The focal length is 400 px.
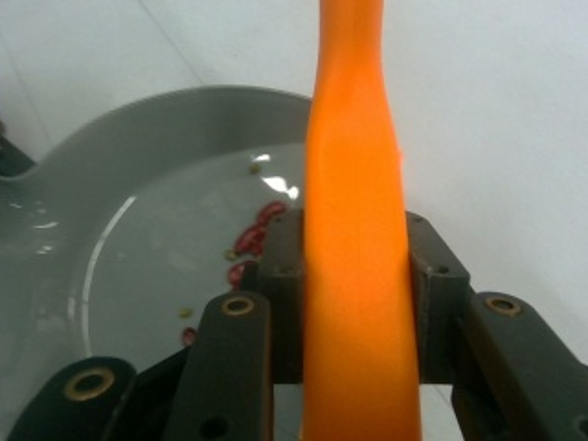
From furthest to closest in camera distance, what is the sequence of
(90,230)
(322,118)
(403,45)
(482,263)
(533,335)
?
(403,45) > (90,230) > (482,263) > (322,118) > (533,335)

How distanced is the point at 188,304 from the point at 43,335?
0.06 m

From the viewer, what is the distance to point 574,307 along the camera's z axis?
0.16 meters

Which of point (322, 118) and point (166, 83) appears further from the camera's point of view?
point (166, 83)

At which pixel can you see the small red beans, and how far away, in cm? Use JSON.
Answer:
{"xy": [250, 241], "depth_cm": 18.8}

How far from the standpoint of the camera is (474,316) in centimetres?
6.8

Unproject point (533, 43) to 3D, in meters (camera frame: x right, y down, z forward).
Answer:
(0.135, -0.100, 0.218)

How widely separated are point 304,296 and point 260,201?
123 millimetres

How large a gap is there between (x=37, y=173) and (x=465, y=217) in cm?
18.9

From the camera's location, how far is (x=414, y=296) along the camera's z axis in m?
0.08

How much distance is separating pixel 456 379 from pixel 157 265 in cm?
15.1

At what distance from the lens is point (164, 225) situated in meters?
0.20

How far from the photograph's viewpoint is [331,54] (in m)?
0.11

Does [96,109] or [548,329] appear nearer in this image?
[548,329]

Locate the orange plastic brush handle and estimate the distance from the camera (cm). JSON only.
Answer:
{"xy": [359, 276], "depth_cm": 8.2}

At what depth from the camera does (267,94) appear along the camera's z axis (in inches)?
7.52

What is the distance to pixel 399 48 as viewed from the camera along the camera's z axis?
0.23m

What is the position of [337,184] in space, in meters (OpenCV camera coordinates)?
(0.010, -0.008, 0.092)

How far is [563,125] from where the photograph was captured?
193 millimetres
